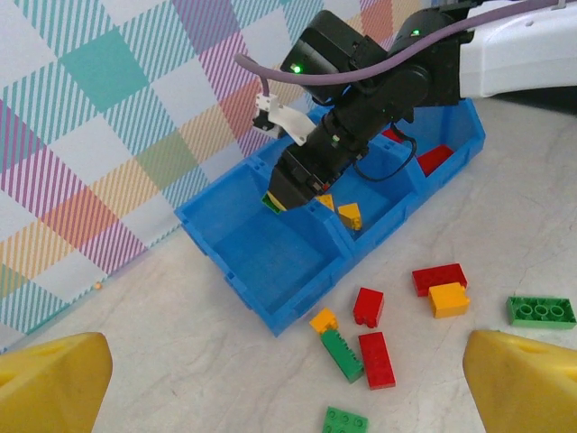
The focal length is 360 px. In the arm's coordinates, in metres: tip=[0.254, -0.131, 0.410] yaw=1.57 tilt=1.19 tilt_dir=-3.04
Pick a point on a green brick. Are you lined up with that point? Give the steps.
Green brick: at (347, 361)
Spot straight below the gripper: below the image
Offset right in the image ~ -0.013 m
Offset up in the image ~ 0.120 m
Image right, in the arm's axes = (cos(yaw), sin(yaw)) = (cos(1.57), sin(1.57)) = (0.001, 1.000)
Image up, in the arm's axes = (-sin(yaw), cos(yaw)) = (-1.000, 0.001)
Move = offset right * image right + offset up * image up = -0.013 * (0.001, 1.000) + 0.120 * (-1.000, 0.001) = (-0.120, -0.013) m
Target = tip + move = (0.254, -0.131) + (-0.120, -0.013) = (0.134, -0.144) m
Distance to move = sqrt((-0.120)**2 + (-0.013)**2) = 0.121 m
Lined up (within 0.02 m)? 0.121 >= 0.02, so no
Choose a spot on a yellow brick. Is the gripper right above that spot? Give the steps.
Yellow brick: at (447, 298)
Spot straight below the gripper: below the image
Offset right in the image ~ 0.124 m
Offset up in the image ~ 0.186 m
Image right, in the arm's axes = (cos(yaw), sin(yaw)) = (cos(1.57), sin(1.57)) = (0.001, 1.000)
Image up, in the arm's axes = (-sin(yaw), cos(yaw)) = (-1.000, 0.001)
Move = offset right * image right + offset up * image up = 0.124 * (0.001, 1.000) + 0.186 * (-1.000, 0.001) = (-0.186, 0.124) m
Target = tip + move = (0.254, -0.131) + (-0.186, 0.124) = (0.068, -0.007) m
Distance to move = sqrt((-0.186)**2 + 0.124**2) = 0.224 m
Lined up (within 0.02 m)? 0.224 >= 0.02, so no
